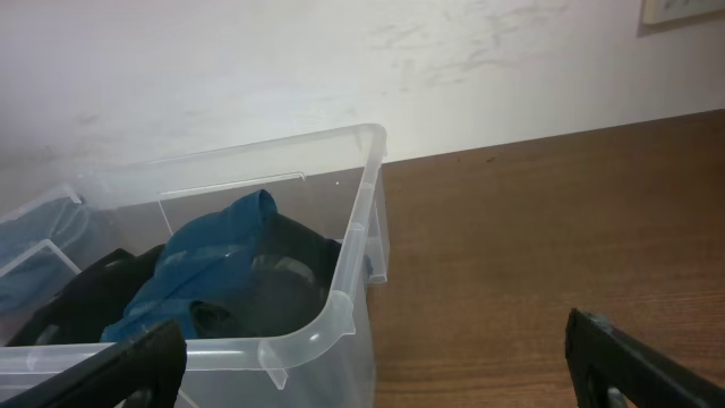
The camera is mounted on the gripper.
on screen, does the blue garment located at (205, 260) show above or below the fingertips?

above

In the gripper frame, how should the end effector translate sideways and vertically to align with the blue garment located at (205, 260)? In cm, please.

left: 14.2 centimetres; down: 11.6 centimetres

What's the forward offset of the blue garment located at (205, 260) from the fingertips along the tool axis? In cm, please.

21.0 centimetres

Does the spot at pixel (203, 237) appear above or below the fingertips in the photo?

above

